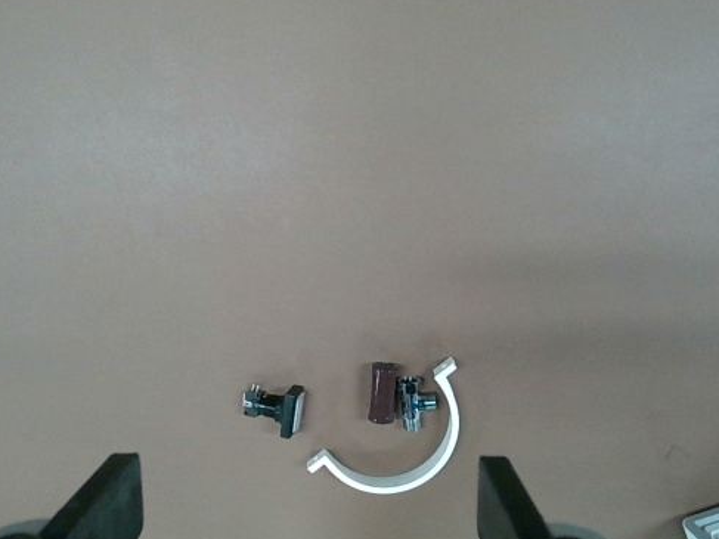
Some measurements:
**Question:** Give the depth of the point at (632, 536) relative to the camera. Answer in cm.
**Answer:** 65.8 centimetres

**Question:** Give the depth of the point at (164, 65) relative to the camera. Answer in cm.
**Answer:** 58.5 centimetres

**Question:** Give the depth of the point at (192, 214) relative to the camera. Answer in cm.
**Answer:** 60.6 centimetres

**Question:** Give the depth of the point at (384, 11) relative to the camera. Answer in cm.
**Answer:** 57.9 centimetres

